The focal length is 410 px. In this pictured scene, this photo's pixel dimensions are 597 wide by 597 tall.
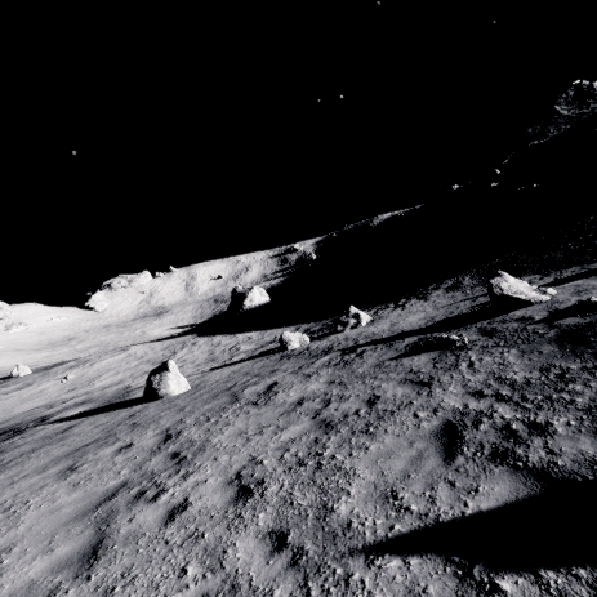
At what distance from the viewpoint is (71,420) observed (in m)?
15.3

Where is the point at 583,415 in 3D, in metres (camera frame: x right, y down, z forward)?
(3.72, 1.55, 5.54)

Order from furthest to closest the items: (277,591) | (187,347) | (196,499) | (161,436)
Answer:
(187,347) → (161,436) → (196,499) → (277,591)

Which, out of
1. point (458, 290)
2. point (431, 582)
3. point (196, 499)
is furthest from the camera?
point (458, 290)

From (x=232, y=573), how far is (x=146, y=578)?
1092 mm

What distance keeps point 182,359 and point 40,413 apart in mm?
11725

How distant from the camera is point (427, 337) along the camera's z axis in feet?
40.1

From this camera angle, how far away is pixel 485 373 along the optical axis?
7893mm

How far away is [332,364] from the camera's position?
12435mm

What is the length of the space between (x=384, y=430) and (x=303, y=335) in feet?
41.4

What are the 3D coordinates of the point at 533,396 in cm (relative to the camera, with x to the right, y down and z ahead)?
(360, 152, 649)

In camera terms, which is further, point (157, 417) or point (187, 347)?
point (187, 347)

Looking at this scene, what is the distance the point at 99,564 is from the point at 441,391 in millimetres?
5917

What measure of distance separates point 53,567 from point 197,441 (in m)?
3.47

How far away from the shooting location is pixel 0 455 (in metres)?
12.4

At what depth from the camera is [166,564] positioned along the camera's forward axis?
4.93 metres

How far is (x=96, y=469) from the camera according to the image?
340 inches

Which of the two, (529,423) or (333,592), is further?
(529,423)

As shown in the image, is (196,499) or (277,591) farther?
(196,499)

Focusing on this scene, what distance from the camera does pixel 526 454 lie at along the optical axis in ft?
16.8

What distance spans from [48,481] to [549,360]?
33.5 feet

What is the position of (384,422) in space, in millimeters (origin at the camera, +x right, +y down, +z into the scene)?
(1458, 2118, 7095)

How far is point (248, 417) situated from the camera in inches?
373
